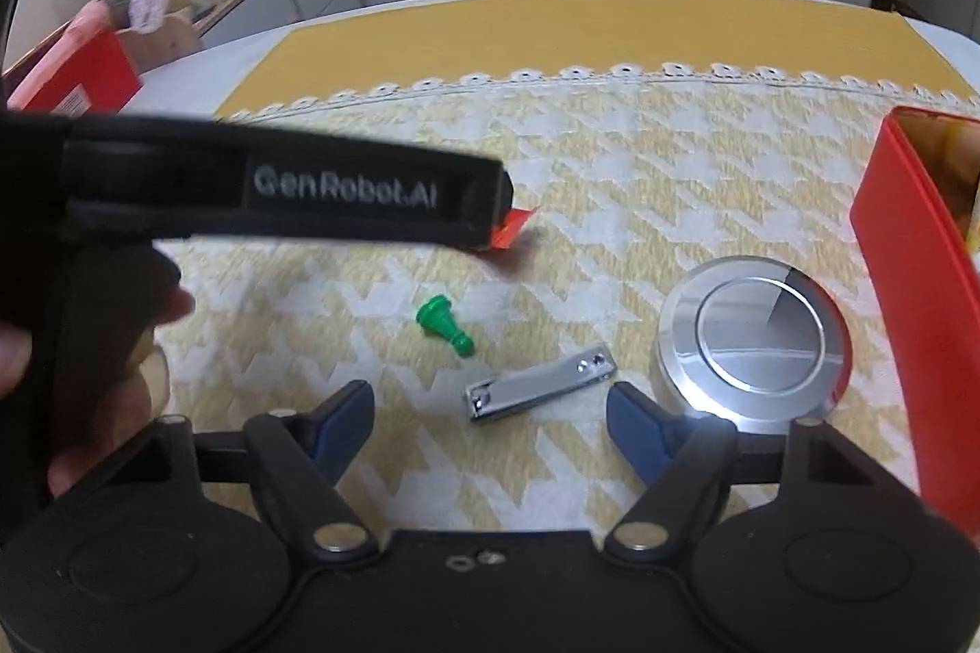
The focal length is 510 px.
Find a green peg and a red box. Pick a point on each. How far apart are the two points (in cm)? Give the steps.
Green peg: pixel (433, 315), depth ~ 20.4 cm
Red box: pixel (912, 170), depth ~ 14.9 cm
Offset in the image plane ~ 20.0 cm
Depth offset = 20.4 - 14.9 = 5.5 cm
Distance = sqrt(offset in the image plane**2 + depth offset**2) = sqrt(20.0**2 + 5.5**2) = 20.7 cm
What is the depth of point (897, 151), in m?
0.160
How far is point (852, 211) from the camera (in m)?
0.210
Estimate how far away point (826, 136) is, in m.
0.253
